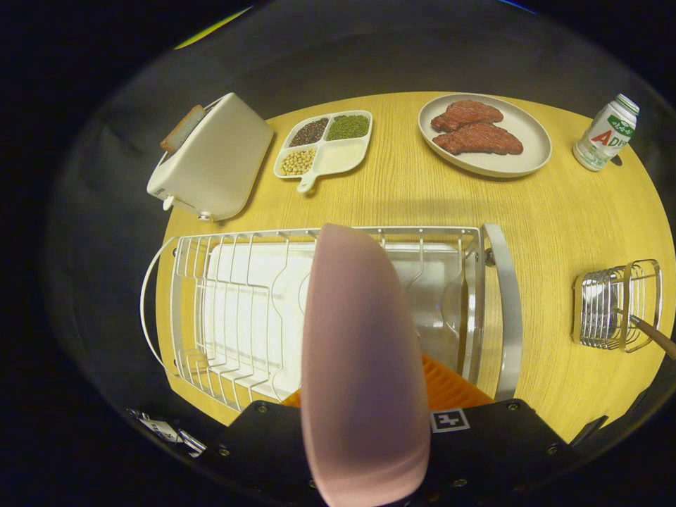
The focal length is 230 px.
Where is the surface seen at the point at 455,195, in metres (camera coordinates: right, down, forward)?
(0.138, -0.083, 0.243)

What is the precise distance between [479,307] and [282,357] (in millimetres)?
240

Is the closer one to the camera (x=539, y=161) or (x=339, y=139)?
(x=539, y=161)

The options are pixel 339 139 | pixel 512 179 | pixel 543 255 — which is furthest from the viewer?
pixel 339 139

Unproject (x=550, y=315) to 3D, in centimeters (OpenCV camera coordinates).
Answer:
(22.9, 7.9, 16.5)

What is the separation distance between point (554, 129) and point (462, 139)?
0.217 meters

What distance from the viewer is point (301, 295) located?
27.3 cm

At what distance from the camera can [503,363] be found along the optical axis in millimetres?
82

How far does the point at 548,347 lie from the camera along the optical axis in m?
0.155

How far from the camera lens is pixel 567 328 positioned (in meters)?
0.149

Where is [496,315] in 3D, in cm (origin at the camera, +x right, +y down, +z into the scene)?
(16.4, 7.5, 19.4)

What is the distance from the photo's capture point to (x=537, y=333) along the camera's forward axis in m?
0.167

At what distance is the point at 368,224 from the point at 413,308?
0.125 metres

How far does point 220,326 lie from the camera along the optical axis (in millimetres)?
313

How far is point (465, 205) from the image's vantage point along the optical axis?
236mm

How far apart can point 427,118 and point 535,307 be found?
0.332 meters

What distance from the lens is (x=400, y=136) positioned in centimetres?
29.7

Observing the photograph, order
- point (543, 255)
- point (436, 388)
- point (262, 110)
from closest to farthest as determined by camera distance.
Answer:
point (436, 388) < point (543, 255) < point (262, 110)

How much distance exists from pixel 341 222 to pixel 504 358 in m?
0.245

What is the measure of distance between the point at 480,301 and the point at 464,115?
0.306 m

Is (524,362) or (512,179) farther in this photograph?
(512,179)

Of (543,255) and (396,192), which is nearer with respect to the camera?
(543,255)

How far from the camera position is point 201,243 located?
1.180ft
